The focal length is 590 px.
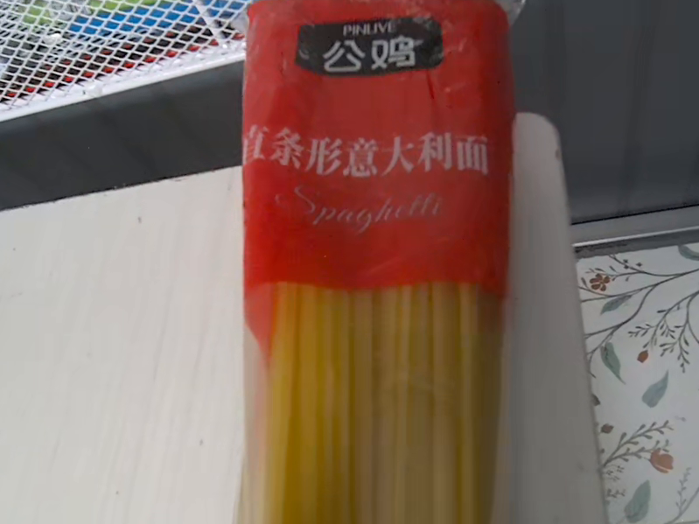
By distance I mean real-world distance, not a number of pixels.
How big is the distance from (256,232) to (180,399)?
0.091m

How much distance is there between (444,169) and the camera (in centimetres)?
10.3

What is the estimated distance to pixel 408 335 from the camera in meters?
0.096

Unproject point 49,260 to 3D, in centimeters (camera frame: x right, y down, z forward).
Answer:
(-11.2, 0.0, 22.4)

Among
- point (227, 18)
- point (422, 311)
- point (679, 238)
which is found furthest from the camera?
point (679, 238)

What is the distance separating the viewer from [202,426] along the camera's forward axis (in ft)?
0.553

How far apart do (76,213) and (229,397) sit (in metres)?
0.108

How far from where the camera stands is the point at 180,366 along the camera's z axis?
18.1 centimetres

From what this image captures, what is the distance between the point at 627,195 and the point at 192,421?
18.32 inches

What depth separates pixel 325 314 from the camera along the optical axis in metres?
0.097

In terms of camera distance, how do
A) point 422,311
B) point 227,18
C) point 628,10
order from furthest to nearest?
point 628,10, point 227,18, point 422,311

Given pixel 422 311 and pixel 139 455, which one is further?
pixel 139 455

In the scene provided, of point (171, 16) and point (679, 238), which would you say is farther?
point (679, 238)

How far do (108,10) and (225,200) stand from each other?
0.364 ft

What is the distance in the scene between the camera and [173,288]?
19.7 centimetres

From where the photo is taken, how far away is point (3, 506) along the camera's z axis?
179 mm

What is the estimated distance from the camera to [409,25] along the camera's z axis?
0.112 metres

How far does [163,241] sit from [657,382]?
1.332 feet

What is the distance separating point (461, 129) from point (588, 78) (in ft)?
1.164

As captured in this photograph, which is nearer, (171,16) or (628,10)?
(171,16)

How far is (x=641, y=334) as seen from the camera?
1.554 ft

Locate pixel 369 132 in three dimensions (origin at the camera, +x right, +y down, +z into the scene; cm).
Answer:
(0.4, -2.2, 10.7)

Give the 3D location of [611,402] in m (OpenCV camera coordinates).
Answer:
(0.210, 0.106, 0.457)
